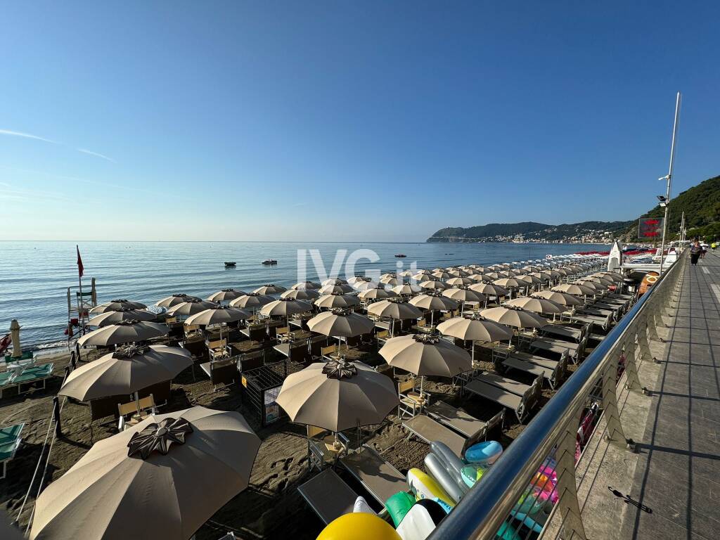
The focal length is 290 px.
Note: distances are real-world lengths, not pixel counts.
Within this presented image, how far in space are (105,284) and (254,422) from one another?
4546 cm

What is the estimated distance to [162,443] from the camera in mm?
3438

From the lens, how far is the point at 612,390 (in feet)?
8.13

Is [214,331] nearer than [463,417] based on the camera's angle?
No

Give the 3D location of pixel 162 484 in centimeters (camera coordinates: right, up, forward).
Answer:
(-210, -228, 314)

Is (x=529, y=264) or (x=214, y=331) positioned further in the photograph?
(x=529, y=264)

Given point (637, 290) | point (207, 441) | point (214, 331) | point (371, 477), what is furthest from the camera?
point (637, 290)

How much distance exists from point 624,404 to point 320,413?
13.6ft

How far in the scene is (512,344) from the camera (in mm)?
12383

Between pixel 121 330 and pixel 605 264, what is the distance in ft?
165

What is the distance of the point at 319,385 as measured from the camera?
540 cm

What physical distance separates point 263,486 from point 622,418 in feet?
19.1

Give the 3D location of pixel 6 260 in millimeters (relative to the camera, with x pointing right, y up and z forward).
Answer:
(-87845, 2360, 73312)

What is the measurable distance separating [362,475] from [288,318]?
11219 mm

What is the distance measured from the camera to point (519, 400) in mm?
7301

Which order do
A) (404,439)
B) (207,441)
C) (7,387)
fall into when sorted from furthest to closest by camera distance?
(7,387) → (404,439) → (207,441)

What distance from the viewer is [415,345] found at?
7.37 metres

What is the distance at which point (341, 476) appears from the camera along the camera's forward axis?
575 centimetres

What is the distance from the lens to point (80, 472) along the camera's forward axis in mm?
3266

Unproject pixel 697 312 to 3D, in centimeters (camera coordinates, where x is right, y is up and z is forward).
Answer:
(903, -114, 788)

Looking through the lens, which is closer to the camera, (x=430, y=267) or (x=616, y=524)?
(x=616, y=524)

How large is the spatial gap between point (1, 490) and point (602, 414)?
9871 millimetres

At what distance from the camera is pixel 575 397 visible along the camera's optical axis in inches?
53.8
